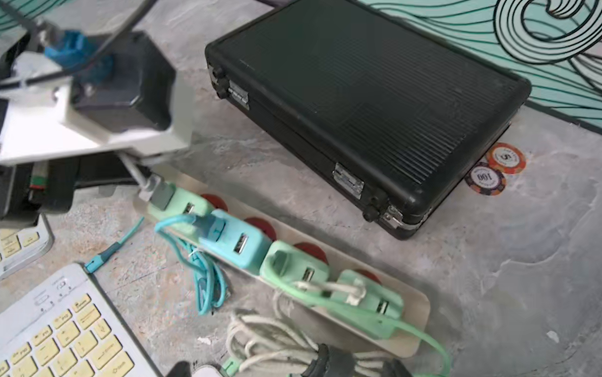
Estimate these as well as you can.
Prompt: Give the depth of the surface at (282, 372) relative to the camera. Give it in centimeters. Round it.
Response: I'd estimate 25 centimeters.

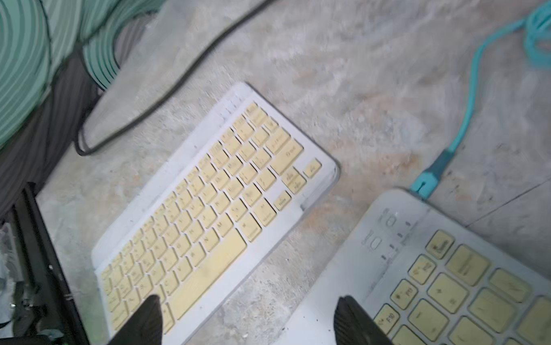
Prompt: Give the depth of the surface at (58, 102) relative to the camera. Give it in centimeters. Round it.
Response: I'd estimate 41 centimeters.

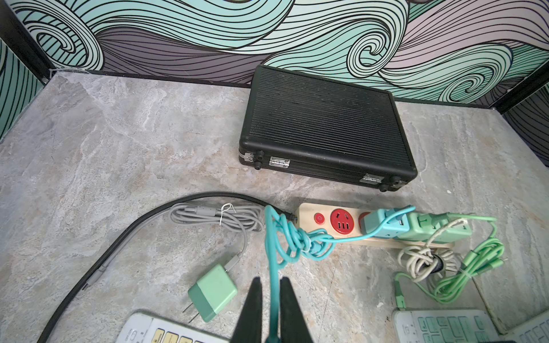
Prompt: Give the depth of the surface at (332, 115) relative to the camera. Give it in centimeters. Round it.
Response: I'd estimate 35 centimeters.

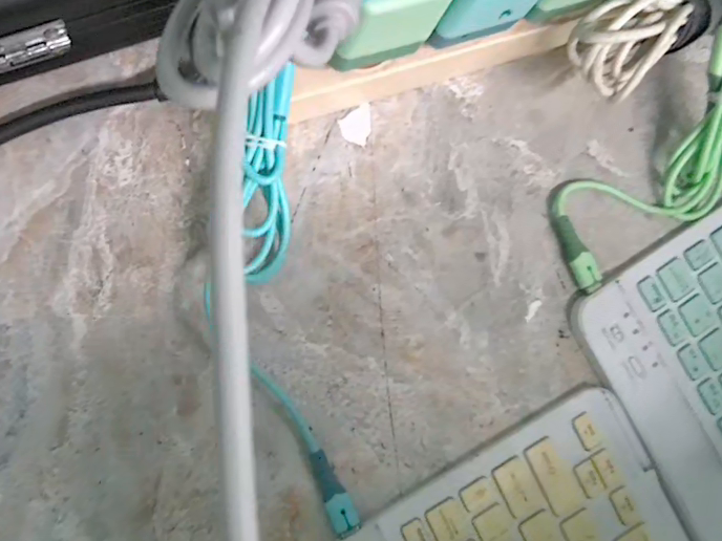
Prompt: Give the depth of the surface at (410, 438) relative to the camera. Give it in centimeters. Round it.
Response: I'd estimate 31 centimeters.

